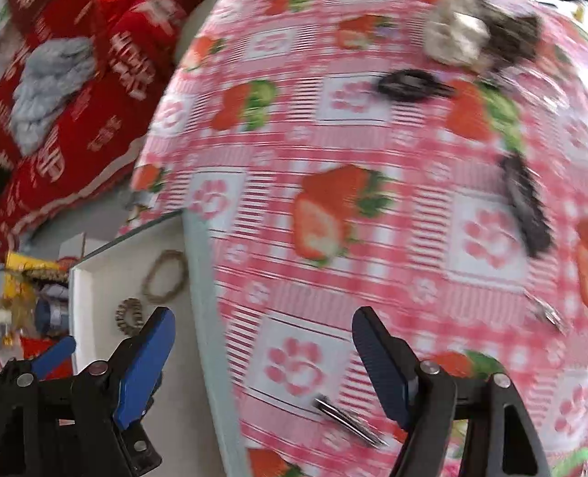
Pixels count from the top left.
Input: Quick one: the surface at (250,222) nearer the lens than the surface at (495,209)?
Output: No.
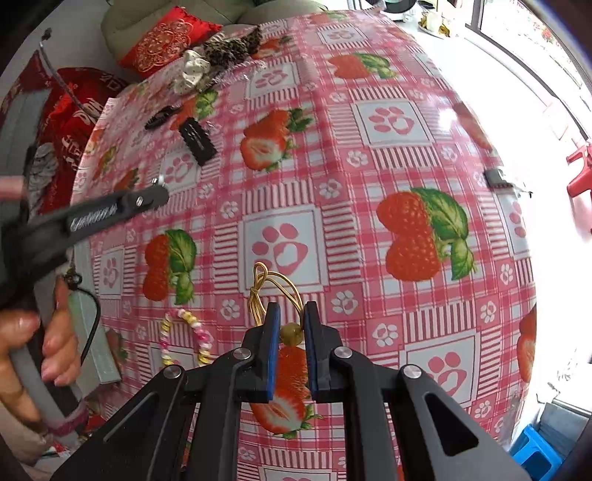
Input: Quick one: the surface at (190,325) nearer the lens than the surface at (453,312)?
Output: No.
